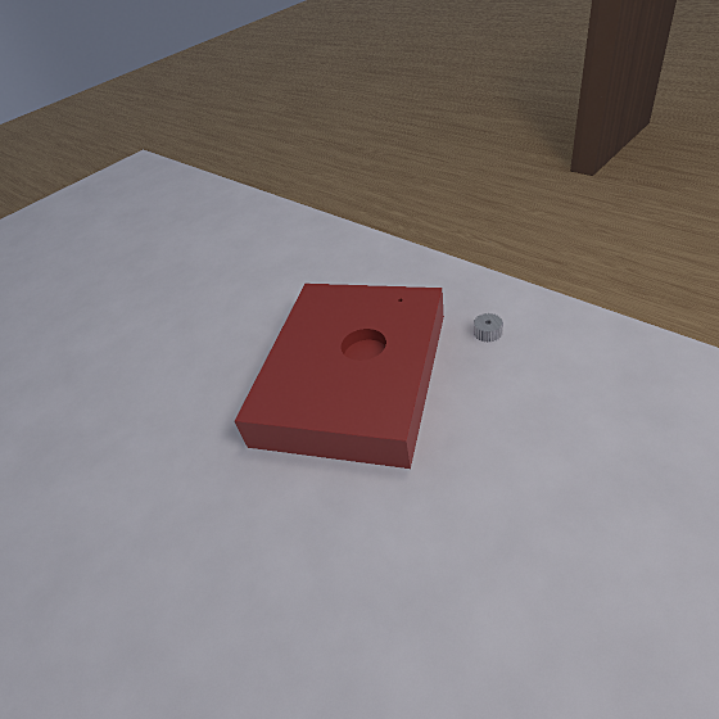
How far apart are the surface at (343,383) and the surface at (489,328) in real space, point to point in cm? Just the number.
17.0

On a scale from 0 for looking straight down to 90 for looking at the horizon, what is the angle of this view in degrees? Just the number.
46

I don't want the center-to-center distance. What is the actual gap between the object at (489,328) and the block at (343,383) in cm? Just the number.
3.5

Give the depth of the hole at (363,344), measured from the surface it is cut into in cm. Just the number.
1.5

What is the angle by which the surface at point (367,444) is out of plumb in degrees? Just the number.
0

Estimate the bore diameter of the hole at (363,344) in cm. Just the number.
4.5

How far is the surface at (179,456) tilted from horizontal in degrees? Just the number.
0

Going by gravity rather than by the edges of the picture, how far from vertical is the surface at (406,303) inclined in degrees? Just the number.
89

